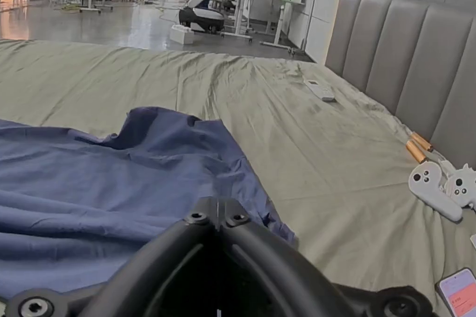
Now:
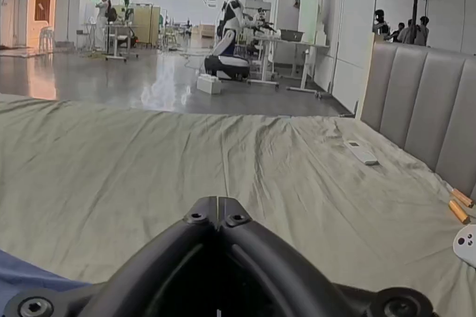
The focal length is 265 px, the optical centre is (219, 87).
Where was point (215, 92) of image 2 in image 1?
[188, 42]
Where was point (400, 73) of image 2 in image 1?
[364, 19]
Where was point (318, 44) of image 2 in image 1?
[294, 0]
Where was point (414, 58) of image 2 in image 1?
[378, 4]
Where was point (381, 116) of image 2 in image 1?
[343, 62]
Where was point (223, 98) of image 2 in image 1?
[194, 48]
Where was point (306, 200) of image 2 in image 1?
[256, 123]
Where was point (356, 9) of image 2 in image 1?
out of view
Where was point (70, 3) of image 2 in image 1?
out of view
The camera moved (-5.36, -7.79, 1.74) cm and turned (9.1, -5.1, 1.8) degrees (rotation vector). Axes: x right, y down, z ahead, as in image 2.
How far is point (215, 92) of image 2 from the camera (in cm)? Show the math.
Same point in image 1: (188, 42)
Lens distortion: small
With the camera's turn undone = (188, 42) rotated by (-9.1, 5.1, -1.8) degrees = (211, 85)
Parallax in y = 85 − 92 = -7 px, too small to triangulate
Depth by eye ≈ 323.3 cm
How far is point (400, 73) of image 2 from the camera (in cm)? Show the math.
Same point in image 1: (364, 19)
Lens distortion: too large to triangulate
Depth by eye ≈ 78.1 cm
